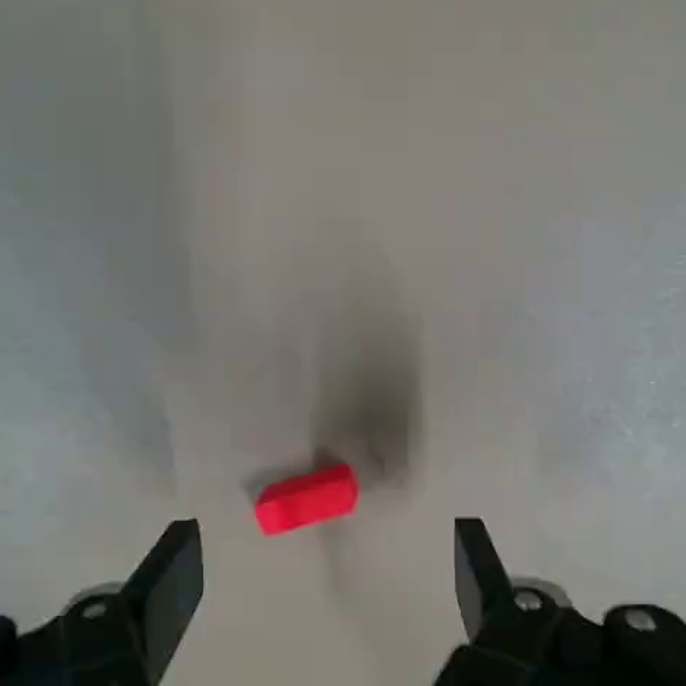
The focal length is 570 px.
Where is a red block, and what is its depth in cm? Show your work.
Position in the image: (318, 496)
Edge pixels: (256, 515), (355, 485)
Apparent size = √((355 - 256)² + (515 - 485)²) = 103 px
Physical size ≈ 3.3 cm
Distance from the camera = focal length · physical size / apparent size = 570 · 3.3 / 103 = 18.3 cm
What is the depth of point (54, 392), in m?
0.183
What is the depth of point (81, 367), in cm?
18.1
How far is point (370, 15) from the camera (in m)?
0.156
